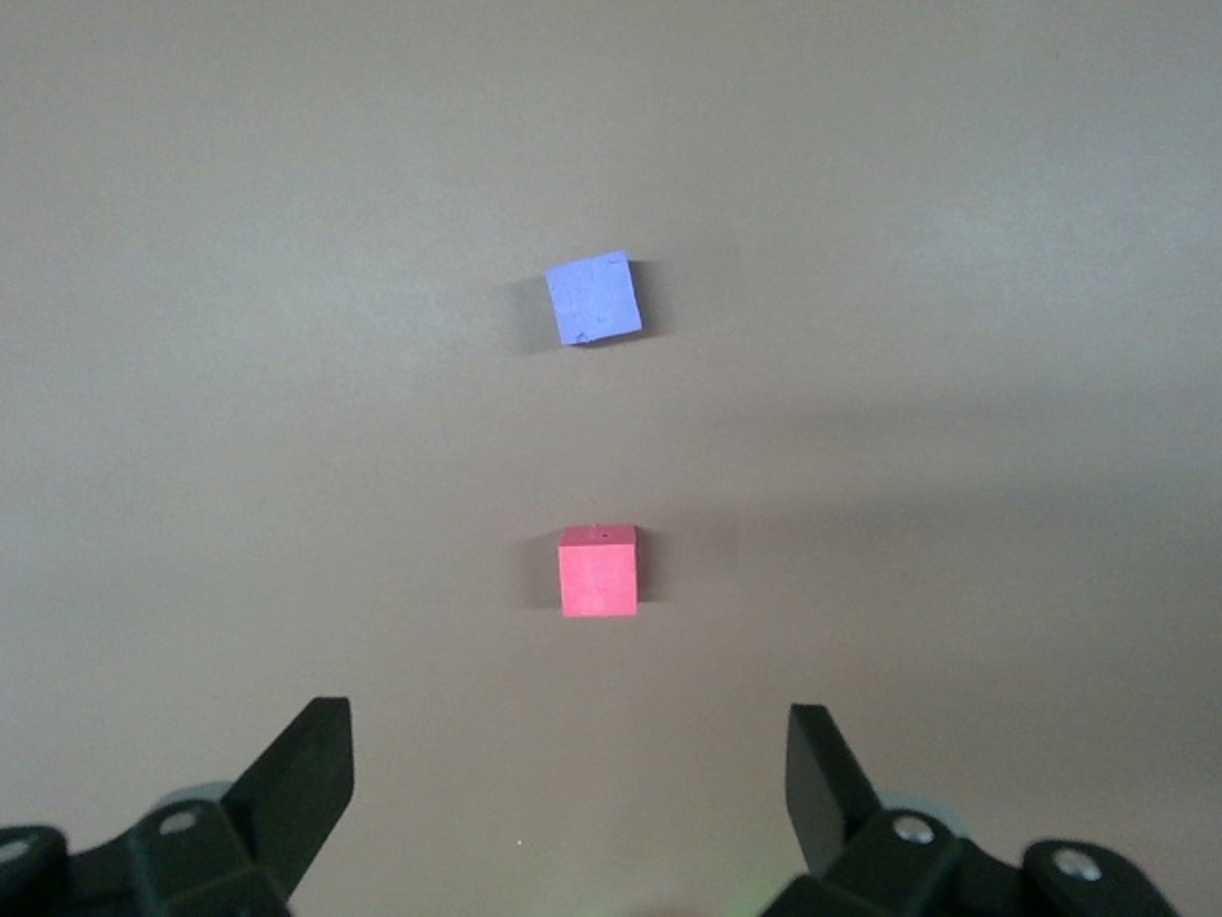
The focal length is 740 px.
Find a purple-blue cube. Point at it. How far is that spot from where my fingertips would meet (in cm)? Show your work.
Where the fingertips would meet: at (570, 746), depth ≈ 16.4 cm
Purple-blue cube: at (592, 287), depth ≈ 55.1 cm
Forward = object depth - fingertip depth = 55.1 - 16.4 = 38.7 cm
Right of the fingertips ≈ -0.8 cm
Down from the fingertips ≈ -19.5 cm
Distance = √(forward² + right² + down²) = √(38.7² + (-0.8)² + (-19.5)²) = 43.3 cm
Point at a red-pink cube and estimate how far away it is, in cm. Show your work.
Position in the image: (596, 553)
Edges: (598, 526), (598, 616)
Span in pixels = 616 - 526 = 90 px
True span ≈ 7.3 cm
Distance from the camera = focal length · true span / span in pixels = 740 · 7.3 / 90 = 60.0 cm
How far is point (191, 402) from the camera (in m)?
0.629
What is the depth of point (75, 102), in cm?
59.4
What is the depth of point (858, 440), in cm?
62.3
